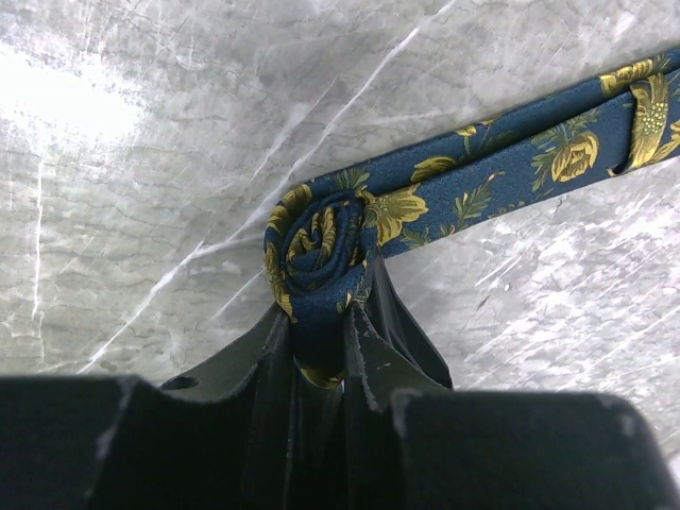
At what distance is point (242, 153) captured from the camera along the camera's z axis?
16.1 cm

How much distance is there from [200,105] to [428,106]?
0.090 meters

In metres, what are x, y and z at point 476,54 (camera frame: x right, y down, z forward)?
(0.055, -0.081, 0.164)

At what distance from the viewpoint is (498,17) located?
158mm

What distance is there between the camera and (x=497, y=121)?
6.96 inches

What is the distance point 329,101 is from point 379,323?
8.6 cm

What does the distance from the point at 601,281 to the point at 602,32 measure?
0.506 ft

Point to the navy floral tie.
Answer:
(494, 175)

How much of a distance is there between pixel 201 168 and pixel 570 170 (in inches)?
6.30

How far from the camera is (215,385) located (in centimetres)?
7.4

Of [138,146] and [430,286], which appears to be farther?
[430,286]

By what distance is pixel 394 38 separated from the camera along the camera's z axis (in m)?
0.153

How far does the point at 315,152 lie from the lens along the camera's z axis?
16.8 centimetres

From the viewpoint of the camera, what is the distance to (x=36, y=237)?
6.19 inches

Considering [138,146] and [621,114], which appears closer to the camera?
[138,146]

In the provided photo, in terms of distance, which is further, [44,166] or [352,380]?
[44,166]

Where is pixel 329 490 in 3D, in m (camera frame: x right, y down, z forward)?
(-0.003, 0.073, 0.130)

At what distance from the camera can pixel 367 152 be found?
6.86 inches
